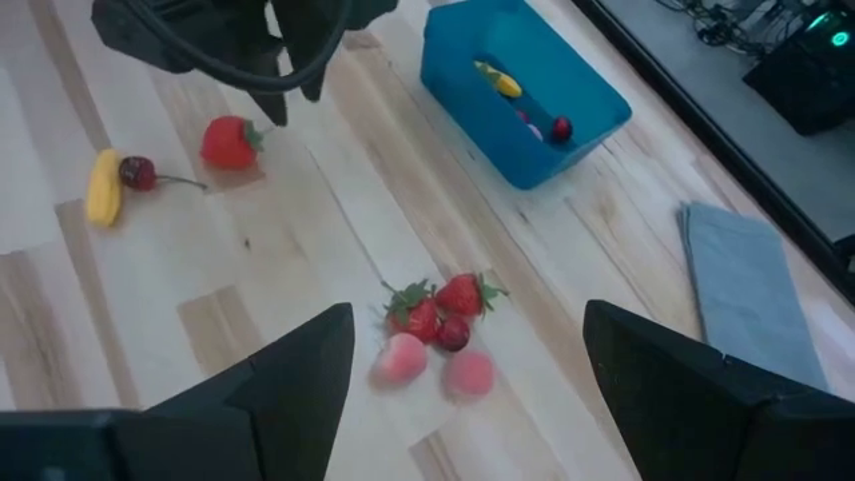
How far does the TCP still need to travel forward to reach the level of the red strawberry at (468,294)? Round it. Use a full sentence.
The red strawberry at (468,294) lies ahead of the gripper tips, along the gripper axis, by 18 cm.
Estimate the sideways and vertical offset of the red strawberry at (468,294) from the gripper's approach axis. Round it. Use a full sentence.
To line the gripper up with the red strawberry at (468,294) in its own frame, it should move 2 cm to the right and 9 cm down.
